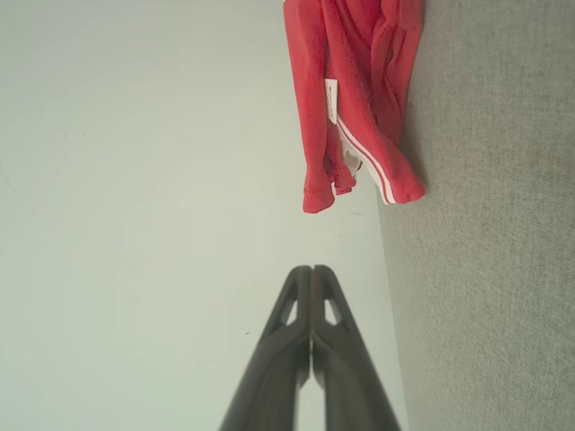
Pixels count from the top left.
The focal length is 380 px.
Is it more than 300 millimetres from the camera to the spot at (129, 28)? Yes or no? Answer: Yes.
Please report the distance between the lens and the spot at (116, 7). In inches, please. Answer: Approximately 18.3 inches.
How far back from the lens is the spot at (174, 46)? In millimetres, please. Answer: Approximately 484 millimetres.
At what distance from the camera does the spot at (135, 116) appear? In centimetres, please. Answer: About 51.4 centimetres from the camera.
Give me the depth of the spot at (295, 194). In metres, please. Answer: The camera is 0.565 metres from the spot at (295, 194).
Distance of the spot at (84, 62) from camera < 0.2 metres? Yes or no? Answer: No.
